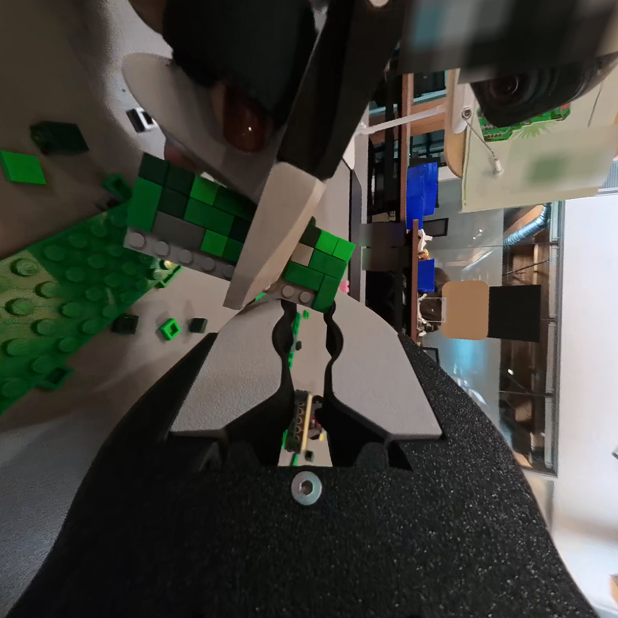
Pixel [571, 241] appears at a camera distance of 297.3 cm.
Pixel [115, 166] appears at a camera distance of 10.4 cm.
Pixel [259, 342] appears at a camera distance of 9.0 cm.
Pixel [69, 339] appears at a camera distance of 8.4 cm.
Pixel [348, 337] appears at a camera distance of 9.3 cm.
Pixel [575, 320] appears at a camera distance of 296.7 cm.
